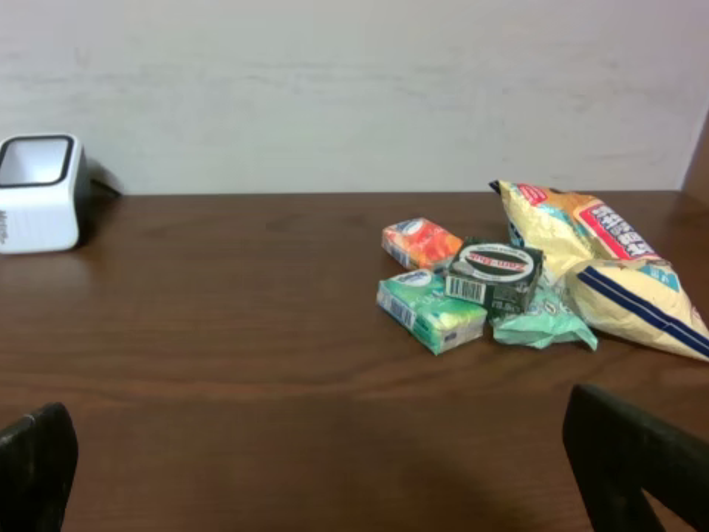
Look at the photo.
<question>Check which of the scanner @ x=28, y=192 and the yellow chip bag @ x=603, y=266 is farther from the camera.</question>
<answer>Looking at the scanner @ x=28, y=192 and the yellow chip bag @ x=603, y=266, the one further back is the scanner.</answer>
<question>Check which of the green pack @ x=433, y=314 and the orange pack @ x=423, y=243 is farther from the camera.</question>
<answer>Looking at the green pack @ x=433, y=314 and the orange pack @ x=423, y=243, the one further back is the orange pack.</answer>
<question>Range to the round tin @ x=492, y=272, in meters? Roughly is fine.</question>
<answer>The estimated depth of the round tin @ x=492, y=272 from the camera is 0.37 m.</answer>
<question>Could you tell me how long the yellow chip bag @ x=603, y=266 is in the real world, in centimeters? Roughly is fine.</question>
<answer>From one end to the other, the yellow chip bag @ x=603, y=266 is roughly 20 cm.</answer>
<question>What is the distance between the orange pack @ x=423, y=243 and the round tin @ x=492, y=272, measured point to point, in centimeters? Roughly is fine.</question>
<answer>Measured in 3D, the distance from the orange pack @ x=423, y=243 to the round tin @ x=492, y=272 is 10 cm.</answer>
